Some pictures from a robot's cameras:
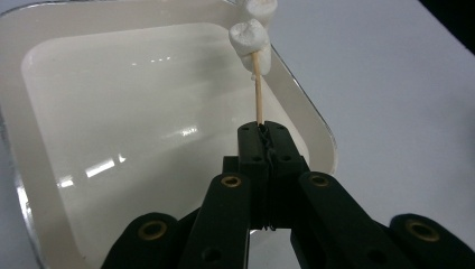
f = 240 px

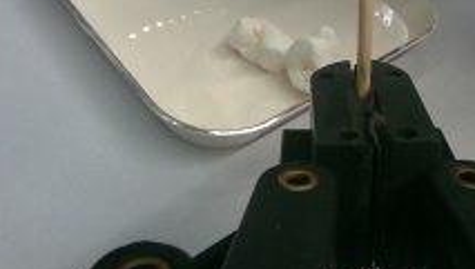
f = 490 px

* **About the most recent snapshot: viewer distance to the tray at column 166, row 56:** 8.2 inches
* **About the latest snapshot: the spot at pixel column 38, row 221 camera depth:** 6.5 inches
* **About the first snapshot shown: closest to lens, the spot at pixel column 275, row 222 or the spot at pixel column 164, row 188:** The spot at pixel column 275, row 222
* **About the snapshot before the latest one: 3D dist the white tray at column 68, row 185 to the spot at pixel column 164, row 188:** 1.7 inches
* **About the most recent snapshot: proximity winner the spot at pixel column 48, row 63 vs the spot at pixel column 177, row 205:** The spot at pixel column 177, row 205
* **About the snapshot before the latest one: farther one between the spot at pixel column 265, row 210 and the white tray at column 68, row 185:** The white tray at column 68, row 185
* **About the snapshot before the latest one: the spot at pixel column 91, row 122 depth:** 4.9 inches
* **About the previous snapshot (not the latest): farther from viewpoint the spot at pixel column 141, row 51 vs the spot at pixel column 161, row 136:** The spot at pixel column 141, row 51
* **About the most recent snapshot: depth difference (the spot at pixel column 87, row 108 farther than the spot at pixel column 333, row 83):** 3.6 inches
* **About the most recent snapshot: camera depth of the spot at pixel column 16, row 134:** 7.2 inches
